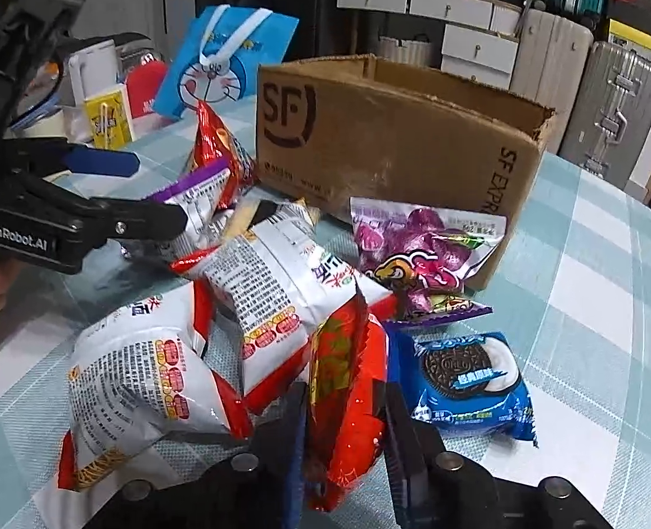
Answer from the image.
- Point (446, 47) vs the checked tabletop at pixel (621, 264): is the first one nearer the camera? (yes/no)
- no
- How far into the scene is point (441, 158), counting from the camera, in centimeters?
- about 18.4 centimeters
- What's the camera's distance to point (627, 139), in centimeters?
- about 105.7 centimeters
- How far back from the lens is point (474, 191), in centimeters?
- about 18.0 centimeters
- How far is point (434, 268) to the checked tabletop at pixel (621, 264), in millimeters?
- about 243 millimeters
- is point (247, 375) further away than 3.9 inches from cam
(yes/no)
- yes
